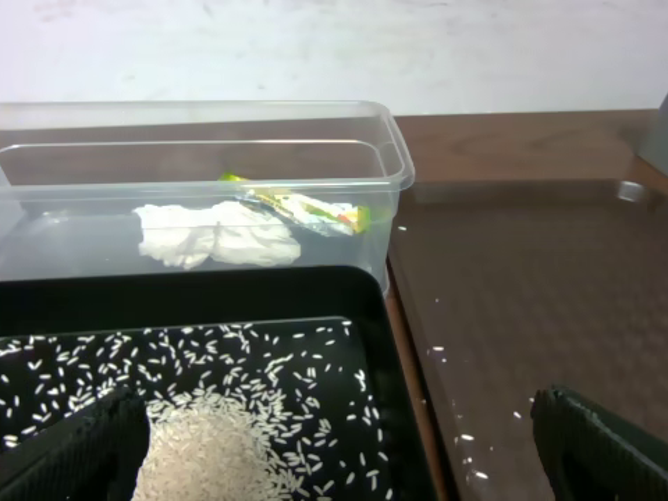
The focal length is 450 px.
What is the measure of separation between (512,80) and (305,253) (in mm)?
469

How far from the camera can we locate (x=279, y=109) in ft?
1.193

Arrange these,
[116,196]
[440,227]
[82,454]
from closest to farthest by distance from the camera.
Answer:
[82,454], [116,196], [440,227]

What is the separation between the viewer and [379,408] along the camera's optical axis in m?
0.262

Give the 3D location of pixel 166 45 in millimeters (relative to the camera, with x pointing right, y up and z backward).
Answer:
(-193, 236, -519)

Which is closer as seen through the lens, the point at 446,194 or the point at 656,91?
the point at 446,194

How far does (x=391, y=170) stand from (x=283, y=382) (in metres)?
0.151

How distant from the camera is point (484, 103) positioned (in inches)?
24.57

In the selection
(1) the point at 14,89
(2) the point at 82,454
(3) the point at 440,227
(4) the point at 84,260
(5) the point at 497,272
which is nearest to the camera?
(2) the point at 82,454

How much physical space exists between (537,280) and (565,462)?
0.298 m

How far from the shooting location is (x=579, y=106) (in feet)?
2.129

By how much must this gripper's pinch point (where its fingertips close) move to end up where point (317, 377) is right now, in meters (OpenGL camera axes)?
(-0.010, -0.044, -0.183)

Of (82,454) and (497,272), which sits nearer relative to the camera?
(82,454)

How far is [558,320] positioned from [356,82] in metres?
0.392

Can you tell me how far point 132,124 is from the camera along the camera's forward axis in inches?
14.42

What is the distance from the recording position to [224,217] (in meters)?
0.276

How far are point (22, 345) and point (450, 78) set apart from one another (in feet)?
1.799

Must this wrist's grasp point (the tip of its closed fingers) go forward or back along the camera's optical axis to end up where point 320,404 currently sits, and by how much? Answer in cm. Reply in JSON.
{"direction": "forward", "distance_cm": 16.8}

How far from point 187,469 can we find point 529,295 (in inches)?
10.36

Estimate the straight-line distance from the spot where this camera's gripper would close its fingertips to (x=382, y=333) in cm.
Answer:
18.1

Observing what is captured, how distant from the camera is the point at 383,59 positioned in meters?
0.566

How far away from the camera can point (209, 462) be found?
23.4 centimetres

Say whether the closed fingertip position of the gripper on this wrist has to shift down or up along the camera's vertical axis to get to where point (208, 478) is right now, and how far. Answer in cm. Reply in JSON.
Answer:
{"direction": "down", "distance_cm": 8.1}

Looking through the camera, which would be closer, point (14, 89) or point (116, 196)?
point (116, 196)

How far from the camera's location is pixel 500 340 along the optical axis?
1.008 feet

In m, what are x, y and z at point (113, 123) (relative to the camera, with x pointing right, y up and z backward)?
(-0.178, 0.103, -0.364)

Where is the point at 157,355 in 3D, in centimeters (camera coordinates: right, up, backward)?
(-11.2, -6.7, -28.8)
